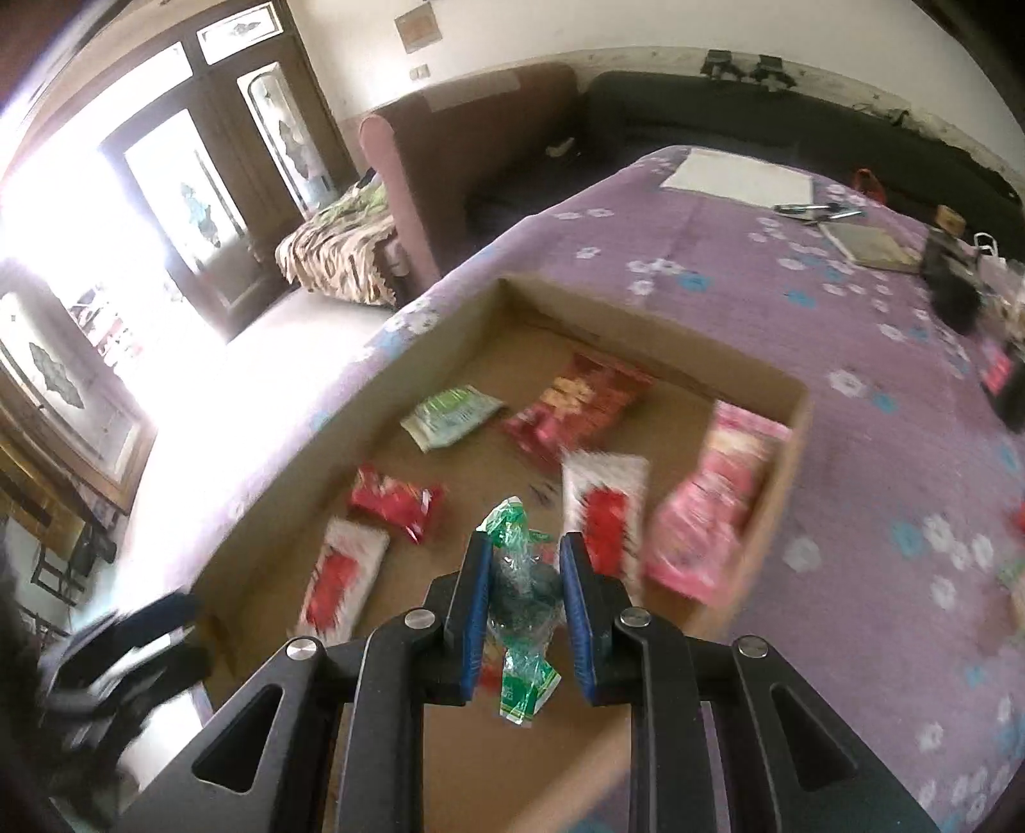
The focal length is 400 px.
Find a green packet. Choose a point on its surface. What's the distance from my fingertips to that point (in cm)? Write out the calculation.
Where the fingertips would meet: at (526, 549), depth ≈ 12.9 cm
Green packet: at (451, 412), depth ≈ 20.6 cm
Ahead = object depth − fingertip depth = 20.6 − 12.9 = 7.7 cm
Right of the fingertips ≈ -3.9 cm
Down from the fingertips ≈ -5.1 cm
Distance = √(ahead² + right² + down²) = √(7.7² + (-3.9)² + (-5.1)²) = 10.0 cm
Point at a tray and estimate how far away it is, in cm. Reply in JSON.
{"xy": [640, 327], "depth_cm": 19.9}
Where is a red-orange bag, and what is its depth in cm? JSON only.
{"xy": [576, 400], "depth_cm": 19.0}
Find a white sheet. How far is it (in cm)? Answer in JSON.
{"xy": [737, 175], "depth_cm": 37.0}
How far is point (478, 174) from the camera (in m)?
1.121
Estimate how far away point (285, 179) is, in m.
2.009
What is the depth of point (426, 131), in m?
0.893
